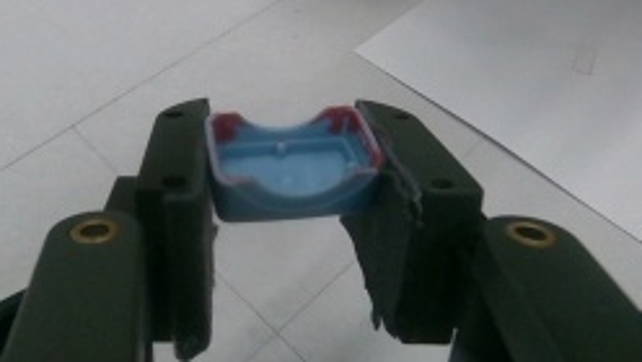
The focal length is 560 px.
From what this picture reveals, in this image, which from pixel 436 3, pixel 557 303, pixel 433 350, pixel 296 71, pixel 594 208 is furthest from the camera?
pixel 436 3

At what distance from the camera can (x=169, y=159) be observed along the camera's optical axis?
3.32 inches

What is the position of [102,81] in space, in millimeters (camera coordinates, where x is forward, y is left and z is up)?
(182, 74, 34)

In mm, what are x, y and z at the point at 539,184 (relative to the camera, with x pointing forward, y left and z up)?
(177, -64, -1)

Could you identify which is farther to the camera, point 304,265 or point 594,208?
point 594,208

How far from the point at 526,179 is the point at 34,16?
178 mm

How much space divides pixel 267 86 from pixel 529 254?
128 mm

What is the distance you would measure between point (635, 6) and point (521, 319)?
0.209 m

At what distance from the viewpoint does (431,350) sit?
142 millimetres

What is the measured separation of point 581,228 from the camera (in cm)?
17.0

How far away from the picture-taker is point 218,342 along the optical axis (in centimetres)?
13.5

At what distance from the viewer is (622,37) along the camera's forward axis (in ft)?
0.726

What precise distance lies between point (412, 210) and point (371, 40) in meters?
0.138

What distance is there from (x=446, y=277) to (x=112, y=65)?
146mm

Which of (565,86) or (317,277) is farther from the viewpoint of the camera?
(565,86)

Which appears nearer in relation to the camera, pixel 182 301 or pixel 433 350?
pixel 182 301

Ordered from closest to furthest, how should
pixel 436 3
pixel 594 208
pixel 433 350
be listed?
1. pixel 433 350
2. pixel 594 208
3. pixel 436 3

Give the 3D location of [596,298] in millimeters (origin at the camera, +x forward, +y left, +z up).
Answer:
(68, -31, -14)

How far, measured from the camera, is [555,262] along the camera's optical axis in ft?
0.244

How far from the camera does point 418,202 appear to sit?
0.080m

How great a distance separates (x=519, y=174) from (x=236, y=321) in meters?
0.097

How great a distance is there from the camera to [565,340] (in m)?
0.061

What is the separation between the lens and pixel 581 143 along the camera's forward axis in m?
0.188
